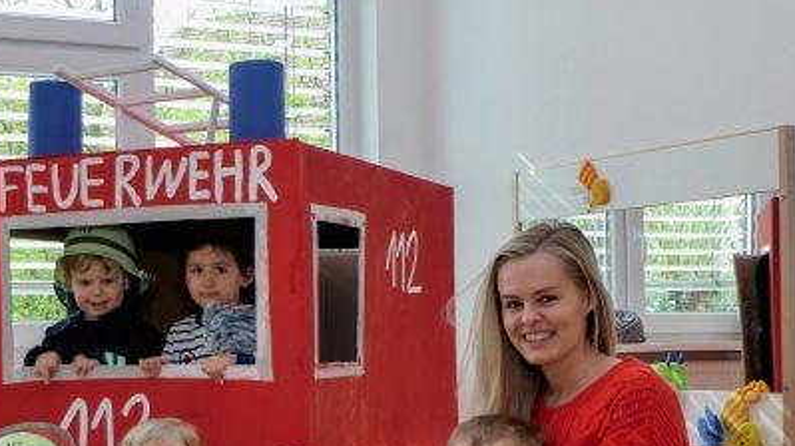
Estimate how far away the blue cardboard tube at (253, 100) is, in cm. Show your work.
Edge pixels: (255, 59), (255, 141)
Real size ≈ 19.4 cm
Size in the image = 141 − 59 = 82 px
Focal length ≈ 1300 px
Depth = focal length × real size / size in the image = 1300 × 19.4 / 82 = 307.6 cm
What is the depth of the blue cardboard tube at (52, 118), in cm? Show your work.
Edge pixels: (54, 78), (54, 156)
Real size ≈ 19.9 cm
Size in the image = 156 − 78 = 78 px
Depth = focal length × real size / size in the image = 1300 × 19.9 / 78 = 331.7 cm
